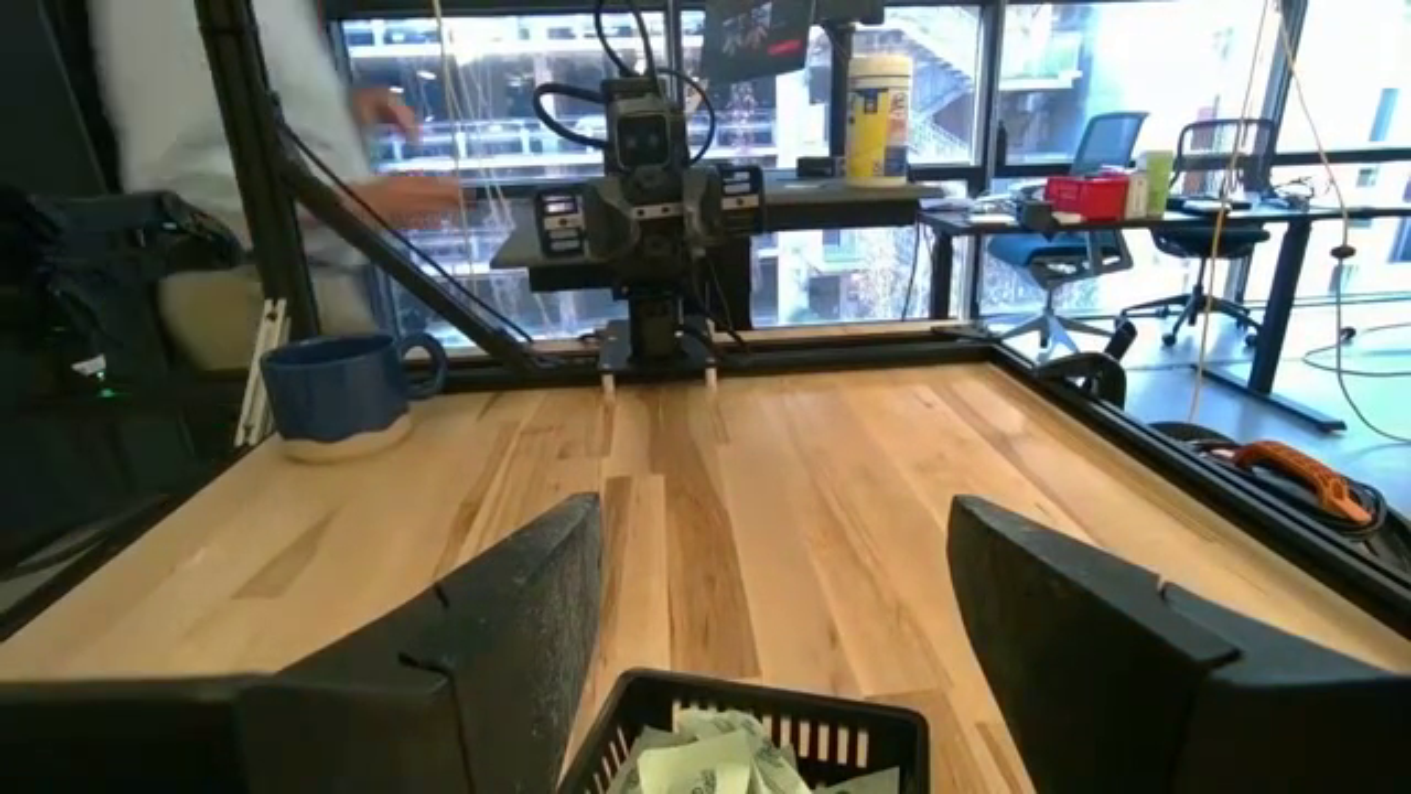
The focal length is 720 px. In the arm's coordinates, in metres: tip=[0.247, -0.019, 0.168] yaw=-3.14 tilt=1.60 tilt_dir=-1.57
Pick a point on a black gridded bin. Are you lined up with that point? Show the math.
Black gridded bin: pixel (854, 739)
Where the gripper would land if it went straight down: below the picture
Offset right in the picture ≈ 0.031 m
Offset up in the picture ≈ 0.104 m
Picture right, in the arm's axes = (cos(yaw), sin(yaw)) = (cos(-3.14), sin(-3.14)) = (-1.000, -0.002)
Picture up, in the arm's axes = (-sin(yaw), cos(yaw)) = (0.002, -1.000)
Move = offset right · picture right + offset up · picture up = 0.031 · (-1.000, -0.002) + 0.104 · (0.002, -1.000) = (-0.031, -0.104) m
New position = tip + move = (0.247, -0.019) + (-0.031, -0.104) = (0.216, -0.123) m
Length of the move = √((-0.031)² + (-0.104)²) = 0.109 m
Lined up (within 0.02 m)? 0.109 ≥ 0.02, so no
